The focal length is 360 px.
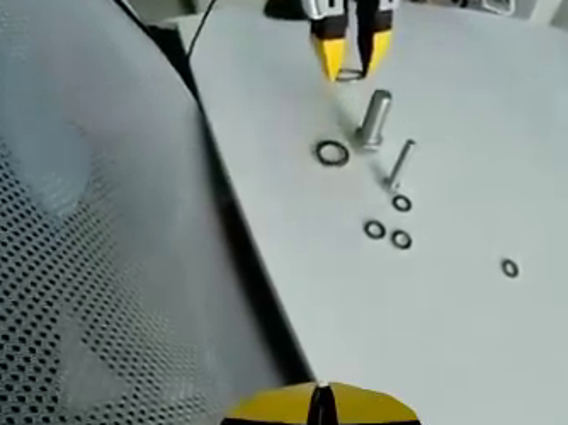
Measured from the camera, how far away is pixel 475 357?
247 mm

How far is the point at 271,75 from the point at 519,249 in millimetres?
344

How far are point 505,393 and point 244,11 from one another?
617mm

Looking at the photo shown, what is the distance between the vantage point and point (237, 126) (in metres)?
0.36

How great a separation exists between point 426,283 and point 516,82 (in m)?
0.45

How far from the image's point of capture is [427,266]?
0.953 feet

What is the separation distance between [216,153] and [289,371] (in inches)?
8.48

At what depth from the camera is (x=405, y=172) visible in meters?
0.35

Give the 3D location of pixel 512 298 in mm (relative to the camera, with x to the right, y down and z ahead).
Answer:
(212, 78, 277)

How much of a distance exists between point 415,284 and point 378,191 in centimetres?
9.7

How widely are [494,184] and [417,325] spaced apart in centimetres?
19.9

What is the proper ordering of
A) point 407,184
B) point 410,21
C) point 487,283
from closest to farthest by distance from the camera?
point 487,283 → point 407,184 → point 410,21

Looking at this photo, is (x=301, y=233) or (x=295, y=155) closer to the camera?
(x=301, y=233)

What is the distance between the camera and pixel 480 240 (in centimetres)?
30.9

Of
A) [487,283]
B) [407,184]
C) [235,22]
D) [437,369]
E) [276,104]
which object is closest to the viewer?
[437,369]

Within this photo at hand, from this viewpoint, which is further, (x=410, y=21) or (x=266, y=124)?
(x=410, y=21)

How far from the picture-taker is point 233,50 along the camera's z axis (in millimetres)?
449

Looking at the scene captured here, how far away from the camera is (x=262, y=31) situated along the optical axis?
0.48m

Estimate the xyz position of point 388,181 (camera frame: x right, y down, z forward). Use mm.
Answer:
(101, -31, 338)

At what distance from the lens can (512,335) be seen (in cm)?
25.8

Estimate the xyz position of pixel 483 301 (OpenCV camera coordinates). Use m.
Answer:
(0.176, 0.078, 0.274)

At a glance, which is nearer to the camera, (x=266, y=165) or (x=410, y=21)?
(x=266, y=165)

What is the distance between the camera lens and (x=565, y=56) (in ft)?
2.07
